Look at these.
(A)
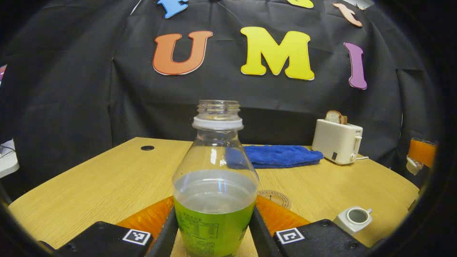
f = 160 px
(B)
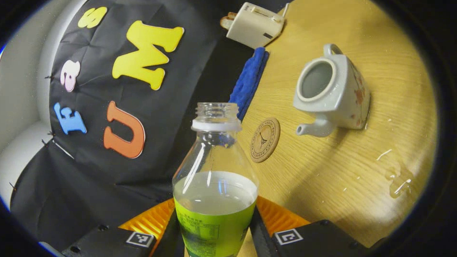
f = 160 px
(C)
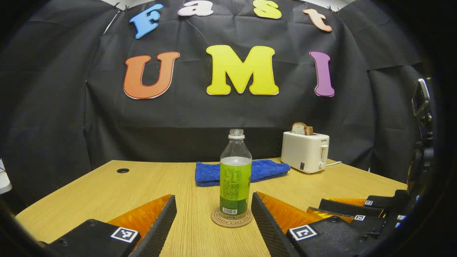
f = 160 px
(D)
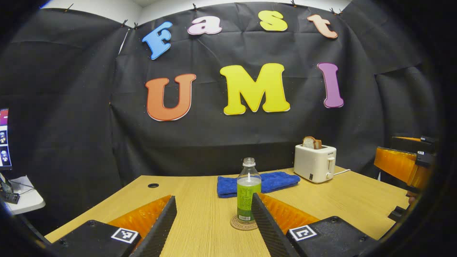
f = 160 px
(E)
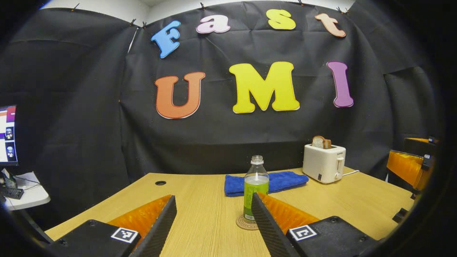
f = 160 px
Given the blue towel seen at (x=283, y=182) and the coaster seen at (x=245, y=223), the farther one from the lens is the blue towel.
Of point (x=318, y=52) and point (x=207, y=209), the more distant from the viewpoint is point (x=318, y=52).
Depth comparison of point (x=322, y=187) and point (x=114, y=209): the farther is point (x=322, y=187).
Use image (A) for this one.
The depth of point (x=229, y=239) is 9 cm.
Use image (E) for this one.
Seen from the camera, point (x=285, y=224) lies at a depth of 8 cm.
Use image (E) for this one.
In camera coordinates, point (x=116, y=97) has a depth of 71 cm.
